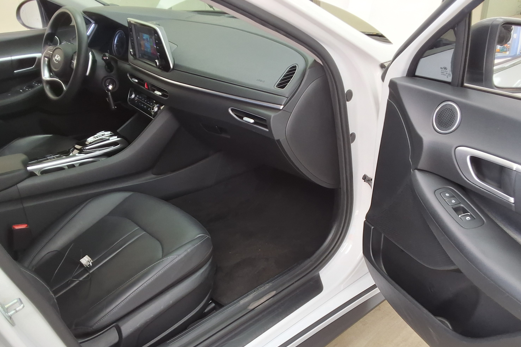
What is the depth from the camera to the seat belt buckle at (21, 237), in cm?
147.0
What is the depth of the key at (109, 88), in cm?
190.5
